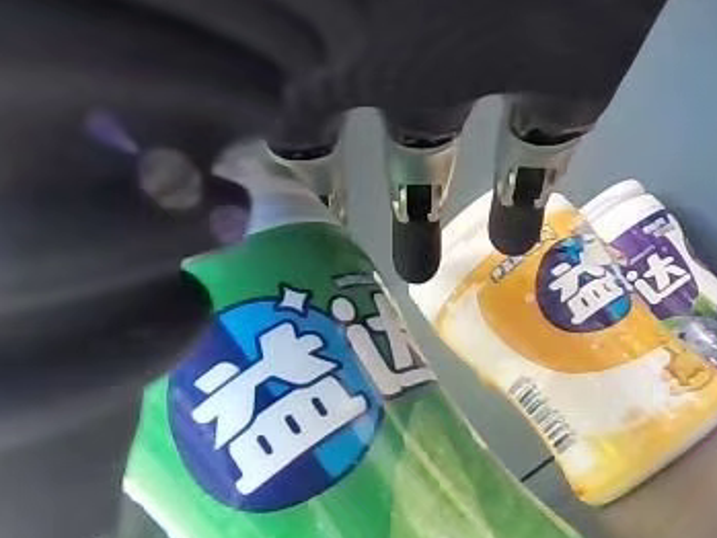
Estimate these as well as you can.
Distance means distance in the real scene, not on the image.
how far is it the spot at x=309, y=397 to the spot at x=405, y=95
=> about 40 mm
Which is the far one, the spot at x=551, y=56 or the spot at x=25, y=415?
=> the spot at x=551, y=56
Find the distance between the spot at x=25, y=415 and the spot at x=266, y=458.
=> about 33 mm
